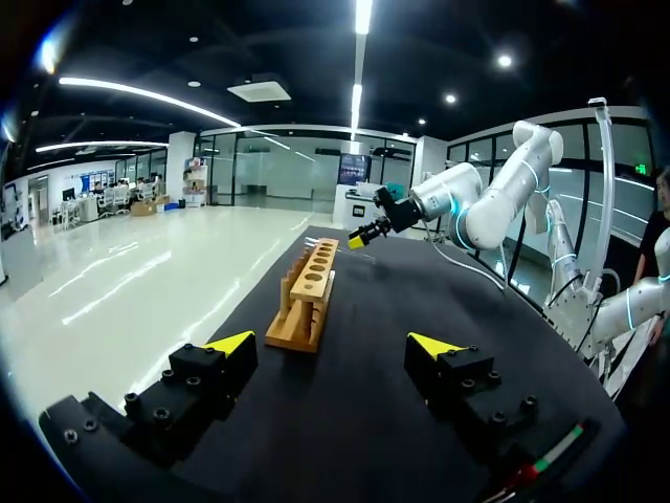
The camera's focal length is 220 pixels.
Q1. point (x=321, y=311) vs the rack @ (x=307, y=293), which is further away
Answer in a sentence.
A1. Out of point (x=321, y=311) and the rack @ (x=307, y=293), the one further from the camera is point (x=321, y=311).

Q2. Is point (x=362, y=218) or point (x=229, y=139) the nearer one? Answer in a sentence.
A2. Between point (x=362, y=218) and point (x=229, y=139), the one more in the foreground is point (x=362, y=218).

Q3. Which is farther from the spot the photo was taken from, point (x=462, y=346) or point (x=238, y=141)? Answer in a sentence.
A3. Of point (x=462, y=346) and point (x=238, y=141), the one with the larger depth is point (x=238, y=141).

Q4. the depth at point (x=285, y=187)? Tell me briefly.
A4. The picture puts point (x=285, y=187) at a depth of 19.2 ft.

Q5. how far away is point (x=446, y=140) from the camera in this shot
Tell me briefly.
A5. The distance from the camera to point (x=446, y=140) is 15.8 ft.

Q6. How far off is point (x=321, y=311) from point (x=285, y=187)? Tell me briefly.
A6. From point (x=285, y=187) to point (x=321, y=311) it is 19.9 ft.

